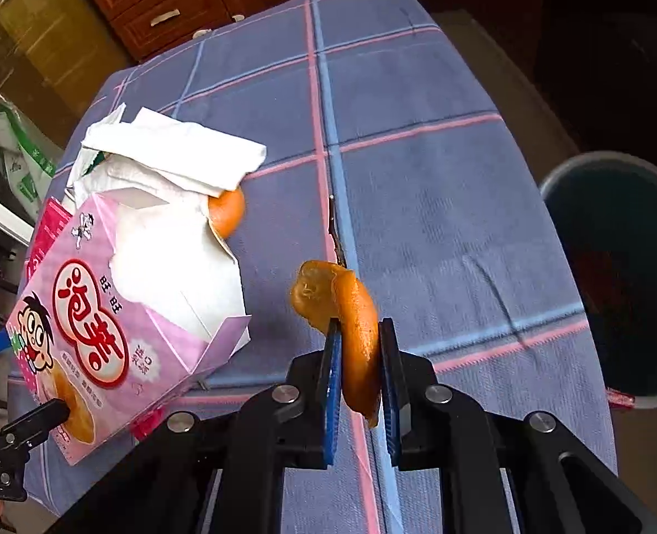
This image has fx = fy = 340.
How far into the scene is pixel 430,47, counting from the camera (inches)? 10.5in
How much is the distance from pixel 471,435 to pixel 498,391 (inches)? 4.3in
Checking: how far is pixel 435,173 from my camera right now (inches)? 8.3in
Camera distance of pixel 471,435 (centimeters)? 6.2cm
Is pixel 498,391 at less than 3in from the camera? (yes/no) No
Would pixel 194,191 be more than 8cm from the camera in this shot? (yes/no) Yes
